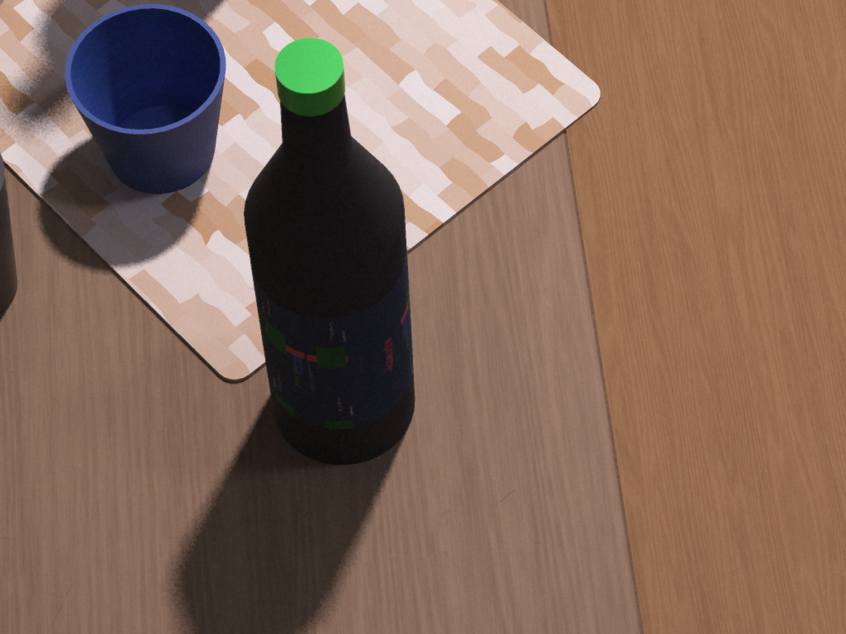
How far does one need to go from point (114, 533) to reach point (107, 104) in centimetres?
25.6

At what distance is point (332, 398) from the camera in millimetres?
1296

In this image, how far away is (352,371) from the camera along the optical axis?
127.5 centimetres

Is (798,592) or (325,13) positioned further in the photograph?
(798,592)

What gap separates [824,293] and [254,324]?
3.180 ft

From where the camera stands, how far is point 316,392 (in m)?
1.293

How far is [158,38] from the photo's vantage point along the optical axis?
1433 millimetres

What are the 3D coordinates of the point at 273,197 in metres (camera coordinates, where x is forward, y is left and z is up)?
(1.186, 0.068, 0.055)

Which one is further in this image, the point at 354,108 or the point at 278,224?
the point at 354,108

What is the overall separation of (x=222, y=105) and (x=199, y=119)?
9.3 cm

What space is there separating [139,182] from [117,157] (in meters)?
0.029

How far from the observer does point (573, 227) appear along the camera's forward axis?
143.1cm

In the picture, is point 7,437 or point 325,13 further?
point 325,13

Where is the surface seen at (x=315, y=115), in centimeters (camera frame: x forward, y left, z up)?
(112.8, 4.7, 8.8)

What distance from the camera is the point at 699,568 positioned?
6.986 ft

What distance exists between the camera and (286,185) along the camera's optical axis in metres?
1.176

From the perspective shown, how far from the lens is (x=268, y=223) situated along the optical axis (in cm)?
119.4
